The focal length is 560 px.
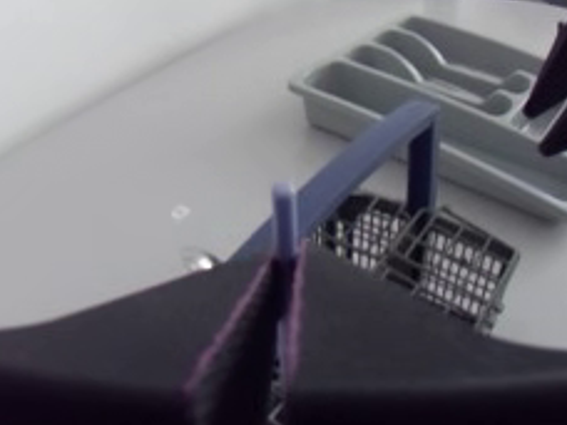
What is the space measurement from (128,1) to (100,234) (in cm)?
37.2

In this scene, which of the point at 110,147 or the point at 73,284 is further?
the point at 110,147

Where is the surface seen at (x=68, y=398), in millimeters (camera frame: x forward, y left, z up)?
(42, 17, -16)

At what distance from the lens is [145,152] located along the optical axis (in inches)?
25.54

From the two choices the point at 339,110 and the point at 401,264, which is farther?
the point at 339,110

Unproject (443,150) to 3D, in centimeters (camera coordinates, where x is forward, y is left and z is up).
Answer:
(54.0, -15.9, 5.9)

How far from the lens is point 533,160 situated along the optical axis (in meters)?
0.563

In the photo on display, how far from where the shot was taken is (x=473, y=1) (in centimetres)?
98.8

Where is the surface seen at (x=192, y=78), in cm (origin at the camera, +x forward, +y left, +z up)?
(78.8, 13.2, 19.1)

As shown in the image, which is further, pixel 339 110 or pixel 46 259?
pixel 339 110

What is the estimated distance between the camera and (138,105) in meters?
0.733

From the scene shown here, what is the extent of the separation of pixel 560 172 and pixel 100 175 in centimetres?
50.6

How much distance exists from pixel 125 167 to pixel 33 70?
0.193 meters

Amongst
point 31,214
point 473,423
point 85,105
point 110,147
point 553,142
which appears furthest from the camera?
point 85,105

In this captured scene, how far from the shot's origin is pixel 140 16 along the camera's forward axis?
0.763 meters

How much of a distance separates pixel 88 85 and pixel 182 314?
2.438 ft

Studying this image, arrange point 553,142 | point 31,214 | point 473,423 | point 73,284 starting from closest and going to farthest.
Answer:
1. point 473,423
2. point 553,142
3. point 73,284
4. point 31,214

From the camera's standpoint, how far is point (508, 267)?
0.323 m

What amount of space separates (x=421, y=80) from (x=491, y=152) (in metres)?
0.157

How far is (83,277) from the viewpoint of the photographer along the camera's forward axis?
500mm

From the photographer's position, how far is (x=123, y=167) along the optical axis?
627 millimetres

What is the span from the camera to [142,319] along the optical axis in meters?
0.066

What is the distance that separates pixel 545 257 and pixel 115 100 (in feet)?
1.892
